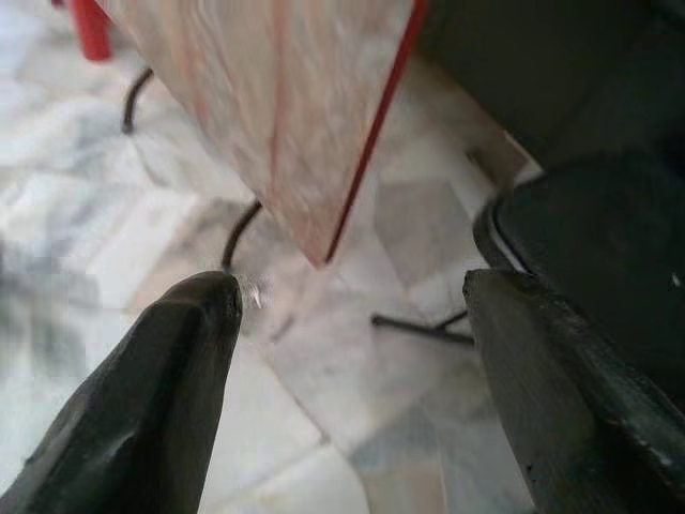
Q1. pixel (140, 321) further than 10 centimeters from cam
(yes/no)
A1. no

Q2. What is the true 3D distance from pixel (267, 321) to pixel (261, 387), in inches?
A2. 5.0

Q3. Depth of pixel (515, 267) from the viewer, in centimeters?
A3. 53.6

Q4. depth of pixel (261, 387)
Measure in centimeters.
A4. 78.5

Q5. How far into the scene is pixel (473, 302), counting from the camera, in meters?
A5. 0.099

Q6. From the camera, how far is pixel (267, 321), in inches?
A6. 33.5

